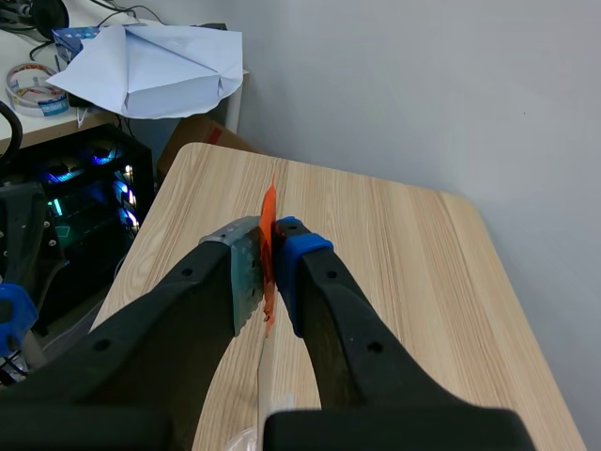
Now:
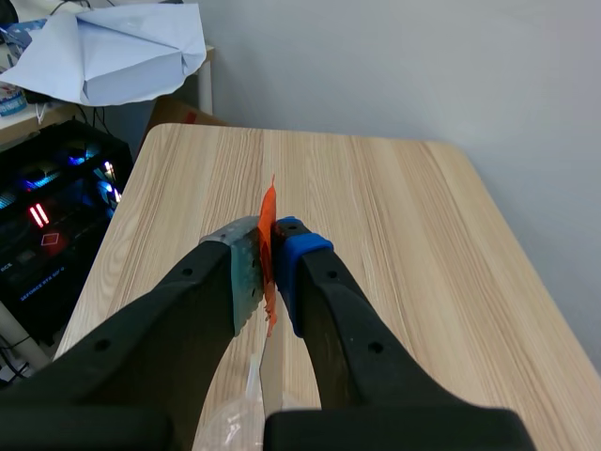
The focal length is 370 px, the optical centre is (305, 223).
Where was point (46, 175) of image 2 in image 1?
[69, 170]
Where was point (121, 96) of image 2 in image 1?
[158, 111]
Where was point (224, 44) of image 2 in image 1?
[258, 70]
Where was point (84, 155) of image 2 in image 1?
[107, 156]
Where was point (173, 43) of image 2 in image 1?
[213, 66]
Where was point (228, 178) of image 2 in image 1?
[251, 205]
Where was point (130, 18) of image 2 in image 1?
[176, 37]
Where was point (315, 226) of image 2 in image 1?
hidden
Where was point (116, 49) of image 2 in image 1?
[159, 65]
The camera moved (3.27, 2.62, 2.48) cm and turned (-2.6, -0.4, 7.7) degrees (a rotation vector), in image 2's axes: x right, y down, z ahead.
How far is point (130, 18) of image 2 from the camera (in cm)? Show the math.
Match in image 1: (176, 37)
Lens distortion: small
Corrected for the turn = (176, 37) rotated by (2.6, 0.4, -7.7) degrees = (151, 35)
Disparity in x = 151 - 130 = 21 px
Pixels from centre = 151 - 305 = -154 px
Depth = (focal length * move right - pixels from centre * move ahead) / disparity = (370 * 3.27 - (-154) * 2.48) / 21 = (1209.9 - (-381.92)) / 21 = 1591.82 / 21 = 75.8 cm
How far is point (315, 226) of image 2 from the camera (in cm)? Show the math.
Match in image 1: hidden, so can't triangulate
Estimated depth ≈ 53.6 cm
